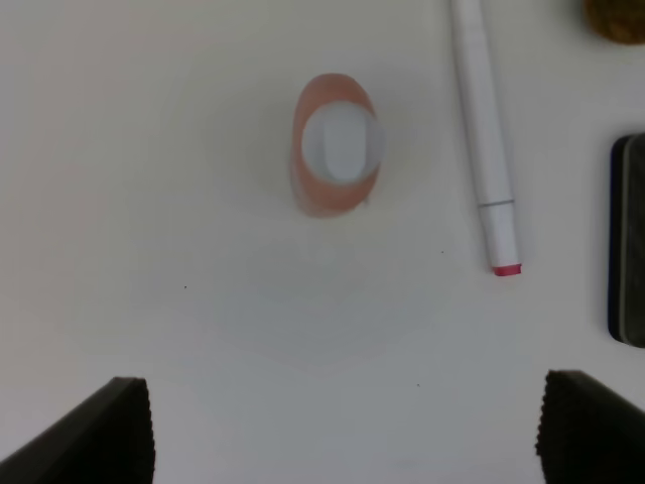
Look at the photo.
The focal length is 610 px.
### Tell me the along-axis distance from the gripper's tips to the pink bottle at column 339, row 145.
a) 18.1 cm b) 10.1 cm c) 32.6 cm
b) 10.1 cm

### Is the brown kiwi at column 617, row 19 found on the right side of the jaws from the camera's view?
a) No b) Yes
b) Yes

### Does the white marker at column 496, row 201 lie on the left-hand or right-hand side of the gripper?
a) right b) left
a) right

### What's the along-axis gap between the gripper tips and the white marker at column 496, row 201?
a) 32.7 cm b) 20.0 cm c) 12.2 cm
b) 20.0 cm

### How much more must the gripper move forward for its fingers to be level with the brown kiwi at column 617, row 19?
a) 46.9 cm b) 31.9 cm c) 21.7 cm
c) 21.7 cm

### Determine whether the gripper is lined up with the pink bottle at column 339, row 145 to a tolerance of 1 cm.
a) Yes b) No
b) No

